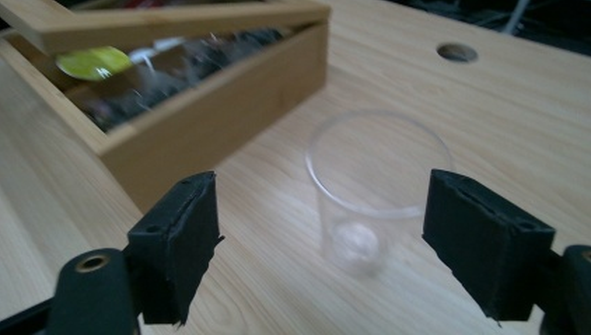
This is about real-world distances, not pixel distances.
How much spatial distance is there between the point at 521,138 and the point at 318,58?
8.20 inches

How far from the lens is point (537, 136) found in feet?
0.94

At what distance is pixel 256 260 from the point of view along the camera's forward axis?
21.5 centimetres

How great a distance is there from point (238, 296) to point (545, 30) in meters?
2.28

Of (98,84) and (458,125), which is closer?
(98,84)

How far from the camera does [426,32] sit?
1.381ft

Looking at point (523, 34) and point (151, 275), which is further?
point (523, 34)

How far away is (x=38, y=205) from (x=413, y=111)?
35.2 cm

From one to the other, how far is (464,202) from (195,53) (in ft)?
0.84

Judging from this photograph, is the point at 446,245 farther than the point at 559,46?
No

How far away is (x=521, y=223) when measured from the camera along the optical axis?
6.5cm

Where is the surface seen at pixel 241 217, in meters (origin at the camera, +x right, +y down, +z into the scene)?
(-0.042, 0.039, 0.237)

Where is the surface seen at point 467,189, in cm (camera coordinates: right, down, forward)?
(4.6, 0.6, 8.2)

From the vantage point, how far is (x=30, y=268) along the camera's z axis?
215 millimetres

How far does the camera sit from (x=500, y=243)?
0.07 metres

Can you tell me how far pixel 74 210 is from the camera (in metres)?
0.24

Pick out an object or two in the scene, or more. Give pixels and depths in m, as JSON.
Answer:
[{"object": "cup", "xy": [373, 199], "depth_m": 0.243}]

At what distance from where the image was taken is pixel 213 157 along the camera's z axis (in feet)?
0.86
